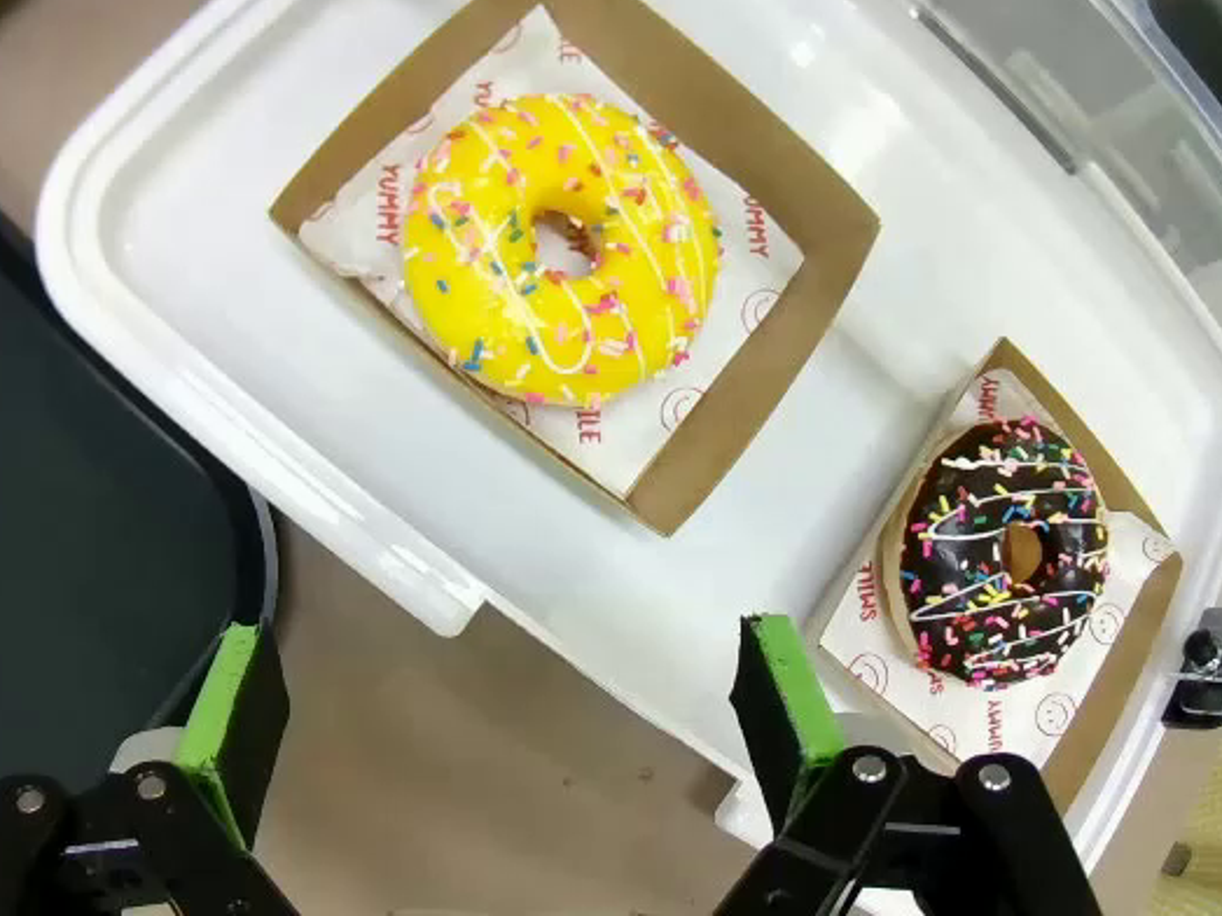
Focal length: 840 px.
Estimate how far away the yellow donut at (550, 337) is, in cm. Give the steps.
Real span ≈ 8.8 cm
Edges: (484, 111), (631, 384)
Apparent span = sqrt((631 - 484)^2 + (384 - 111)^2) = 310 px
Depth = focal length * real span / apparent span = 840 * 8.8 / 310 = 23.8 cm
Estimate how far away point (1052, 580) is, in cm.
24.7
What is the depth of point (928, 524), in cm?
24.5
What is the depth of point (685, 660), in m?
0.25
